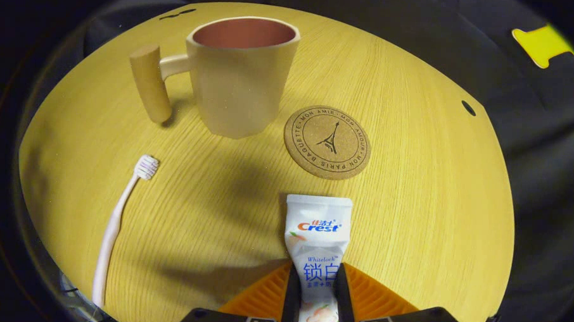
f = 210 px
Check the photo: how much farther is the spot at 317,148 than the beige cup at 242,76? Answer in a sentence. Behind the beige cup at 242,76, at a greater camera distance, sits the spot at 317,148, by 70 mm.
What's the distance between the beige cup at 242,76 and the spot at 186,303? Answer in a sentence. The vector from the beige cup at 242,76 to the spot at 186,303 has a length of 184 mm.
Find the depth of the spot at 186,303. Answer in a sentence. The camera's distance to the spot at 186,303 comes out to 101 mm.
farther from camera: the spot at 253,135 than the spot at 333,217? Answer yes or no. yes
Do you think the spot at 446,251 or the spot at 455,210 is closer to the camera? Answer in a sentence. Out of the spot at 446,251 and the spot at 455,210, closest to the camera is the spot at 446,251.
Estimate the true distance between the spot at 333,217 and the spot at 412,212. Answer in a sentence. In the real scene, the spot at 333,217 and the spot at 412,212 are separated by 98 mm, point to point.
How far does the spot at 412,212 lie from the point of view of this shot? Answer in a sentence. From the look of it, the spot at 412,212 is 168 mm from the camera.
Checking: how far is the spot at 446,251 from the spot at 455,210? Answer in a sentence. From the spot at 446,251 to the spot at 455,210 it is 62 mm.
